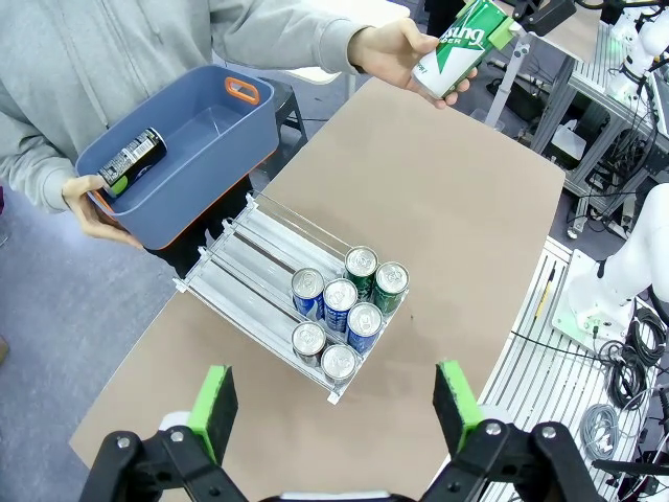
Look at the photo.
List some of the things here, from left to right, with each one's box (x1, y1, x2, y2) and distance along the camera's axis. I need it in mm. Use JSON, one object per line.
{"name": "black can", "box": [98, 128, 166, 198], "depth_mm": 509}
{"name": "silver metal rack", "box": [175, 192, 373, 404], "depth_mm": 713}
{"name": "black stool", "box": [260, 78, 307, 179], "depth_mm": 1627}
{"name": "blue can", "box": [292, 268, 324, 320], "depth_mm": 566}
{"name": "blue can", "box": [323, 278, 357, 333], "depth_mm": 557}
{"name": "green can", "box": [345, 246, 378, 301], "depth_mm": 581}
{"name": "blue can", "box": [346, 302, 383, 355], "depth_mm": 540}
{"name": "green can", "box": [372, 261, 409, 317], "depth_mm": 565}
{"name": "silver metal rack", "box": [530, 22, 669, 238], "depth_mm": 1293}

